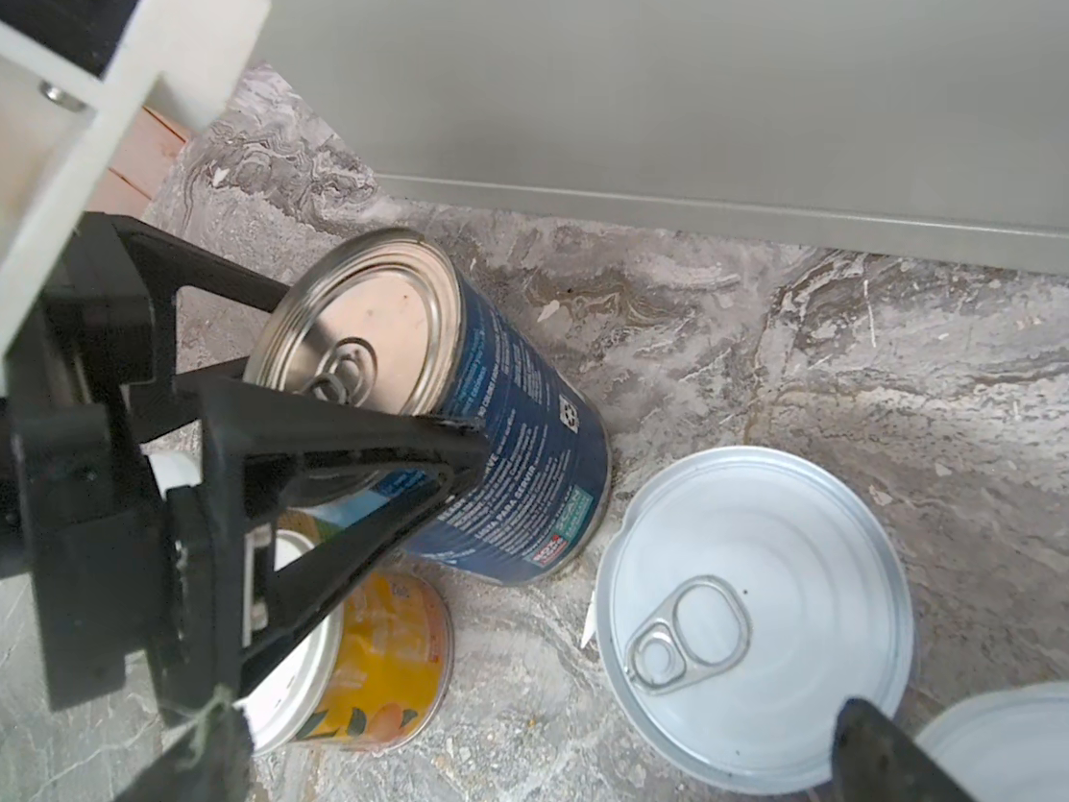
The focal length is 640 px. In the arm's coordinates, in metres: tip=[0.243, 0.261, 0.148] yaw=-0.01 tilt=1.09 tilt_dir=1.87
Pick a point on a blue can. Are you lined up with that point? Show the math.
Blue can: pixel (382, 335)
Where the gripper would land if lowered straight down: (686, 749)
Gap right in the picture ≈ -0.062 m
Gap up in the picture ≈ 0.099 m
Picture right, in the arm's axes = (cos(yaw), sin(yaw)) = (cos(-0.01), sin(-0.01)) = (1.000, -0.010)
Picture up, in the arm's axes = (-sin(yaw), cos(yaw)) = (0.010, 1.000)
Move = gap right · picture right + gap up · picture up = -0.062 · (1.000, -0.010) + 0.099 · (0.010, 1.000) = (-0.061, 0.100) m
Target = tip + move = (0.243, 0.261) + (-0.061, 0.100) = (0.182, 0.361) m
Distance to move = √((-0.061)² + 0.100²) = 0.117 m
Lined up (within 0.02 m)? 0.117 ≥ 0.02, so no
